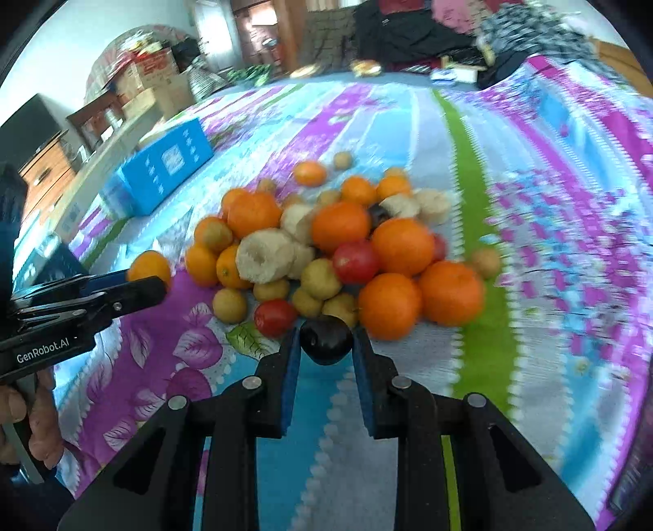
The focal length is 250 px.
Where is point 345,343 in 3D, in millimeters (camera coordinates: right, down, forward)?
(9, 33, 112)

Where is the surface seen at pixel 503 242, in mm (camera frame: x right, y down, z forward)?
(158, -27, 181)

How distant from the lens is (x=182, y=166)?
1.045 feet

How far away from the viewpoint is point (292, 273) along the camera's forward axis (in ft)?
0.54

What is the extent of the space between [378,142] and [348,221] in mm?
235

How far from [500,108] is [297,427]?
2.648ft

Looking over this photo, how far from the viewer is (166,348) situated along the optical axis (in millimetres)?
160

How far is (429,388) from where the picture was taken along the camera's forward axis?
117 mm

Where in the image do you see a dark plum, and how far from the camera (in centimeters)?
[327, 340], 10.9 centimeters

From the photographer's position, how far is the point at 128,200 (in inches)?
10.14

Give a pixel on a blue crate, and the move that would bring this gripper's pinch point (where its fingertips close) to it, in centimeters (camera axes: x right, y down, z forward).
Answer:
(163, 168), offset (-23.6, -18.7, 15.7)

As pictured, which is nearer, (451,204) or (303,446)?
(303,446)

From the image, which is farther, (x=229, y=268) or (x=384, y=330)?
(x=229, y=268)

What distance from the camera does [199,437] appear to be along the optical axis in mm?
60

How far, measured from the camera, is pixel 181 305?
0.595ft

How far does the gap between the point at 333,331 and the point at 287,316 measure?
50 mm

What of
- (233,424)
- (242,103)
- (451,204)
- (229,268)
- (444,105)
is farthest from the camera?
(242,103)

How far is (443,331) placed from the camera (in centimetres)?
14.3

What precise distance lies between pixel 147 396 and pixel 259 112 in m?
0.62
